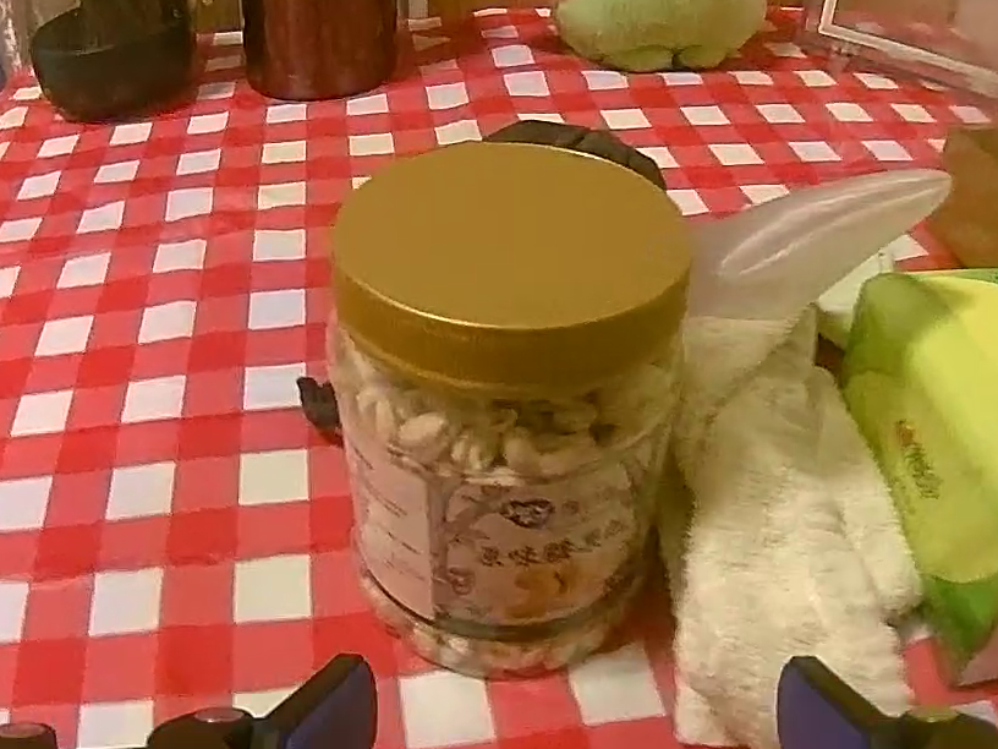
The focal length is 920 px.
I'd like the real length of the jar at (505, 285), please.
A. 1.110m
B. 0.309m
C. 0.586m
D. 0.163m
D

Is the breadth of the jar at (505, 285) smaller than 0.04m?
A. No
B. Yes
A

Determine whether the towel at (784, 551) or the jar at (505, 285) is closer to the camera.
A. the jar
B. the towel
A

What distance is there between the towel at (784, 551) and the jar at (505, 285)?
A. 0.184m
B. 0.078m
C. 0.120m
C

